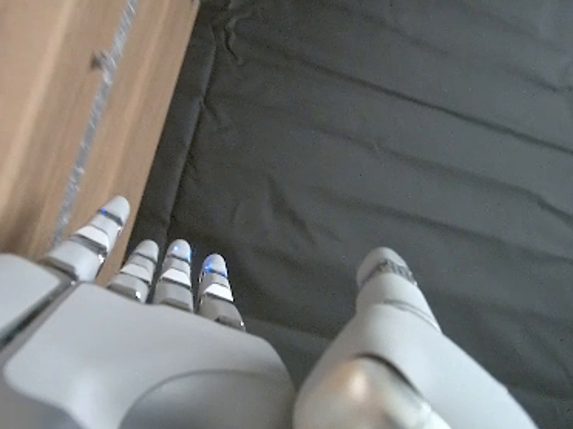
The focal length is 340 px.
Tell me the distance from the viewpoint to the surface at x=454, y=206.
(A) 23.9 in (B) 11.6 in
A

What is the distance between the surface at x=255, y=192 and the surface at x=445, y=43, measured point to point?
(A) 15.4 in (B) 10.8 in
A

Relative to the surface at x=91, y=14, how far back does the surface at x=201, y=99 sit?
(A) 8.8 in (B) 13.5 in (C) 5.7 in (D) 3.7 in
B

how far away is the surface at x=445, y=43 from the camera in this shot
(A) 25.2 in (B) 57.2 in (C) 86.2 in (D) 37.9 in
A

